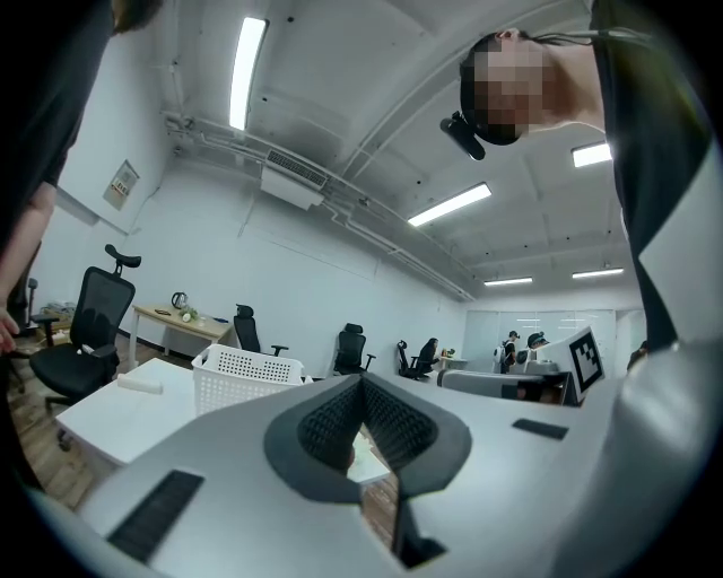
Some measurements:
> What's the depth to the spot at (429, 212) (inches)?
About 85.5 inches from the camera.
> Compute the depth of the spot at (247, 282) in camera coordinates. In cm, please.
That's 235.0 centimeters.
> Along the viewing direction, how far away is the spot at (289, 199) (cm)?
Around 249.4 centimeters.
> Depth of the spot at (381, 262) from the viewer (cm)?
Its depth is about 375.4 centimeters.
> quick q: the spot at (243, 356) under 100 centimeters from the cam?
Yes
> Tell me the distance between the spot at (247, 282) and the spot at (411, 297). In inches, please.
About 138.7 inches.
